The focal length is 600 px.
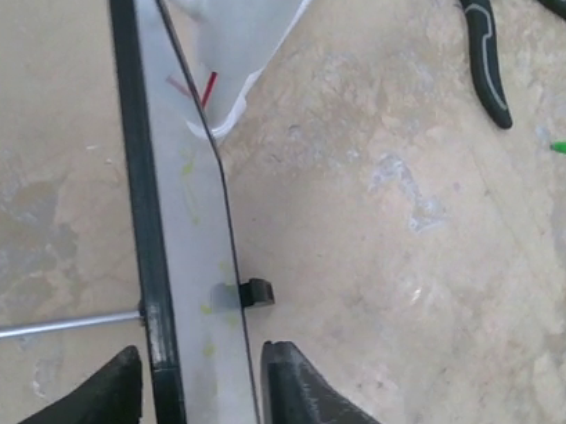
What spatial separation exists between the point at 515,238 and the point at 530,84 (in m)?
0.12

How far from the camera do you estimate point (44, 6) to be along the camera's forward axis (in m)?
0.35

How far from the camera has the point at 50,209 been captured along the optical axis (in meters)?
0.32

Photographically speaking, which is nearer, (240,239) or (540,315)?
(240,239)

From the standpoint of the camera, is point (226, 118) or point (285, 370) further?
point (226, 118)

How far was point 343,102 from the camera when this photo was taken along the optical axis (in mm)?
388

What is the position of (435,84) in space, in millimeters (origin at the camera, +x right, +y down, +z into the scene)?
(101, -85, 413)

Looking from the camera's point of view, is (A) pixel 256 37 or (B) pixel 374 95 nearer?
(A) pixel 256 37

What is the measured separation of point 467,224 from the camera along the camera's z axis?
393mm

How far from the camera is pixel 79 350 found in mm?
302

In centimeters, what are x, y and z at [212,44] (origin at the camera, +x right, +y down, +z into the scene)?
(-2.5, -5.9, 21.4)

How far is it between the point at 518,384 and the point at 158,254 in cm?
33.1

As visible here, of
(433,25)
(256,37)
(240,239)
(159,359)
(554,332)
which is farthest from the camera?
(433,25)

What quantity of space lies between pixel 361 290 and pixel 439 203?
0.265ft

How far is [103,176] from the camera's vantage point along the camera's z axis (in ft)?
1.08

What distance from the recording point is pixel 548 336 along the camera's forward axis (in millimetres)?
390

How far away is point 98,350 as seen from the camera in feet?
1.00

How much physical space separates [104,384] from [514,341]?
334 mm

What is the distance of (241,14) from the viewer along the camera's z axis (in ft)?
0.62

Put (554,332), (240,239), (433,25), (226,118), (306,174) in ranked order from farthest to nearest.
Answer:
(433,25) → (554,332) → (306,174) → (240,239) → (226,118)

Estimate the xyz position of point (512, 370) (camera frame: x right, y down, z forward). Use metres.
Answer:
(0.144, 0.100, 0.377)

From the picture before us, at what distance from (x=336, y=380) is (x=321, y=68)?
7.70 inches

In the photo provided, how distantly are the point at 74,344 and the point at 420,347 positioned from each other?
0.20m
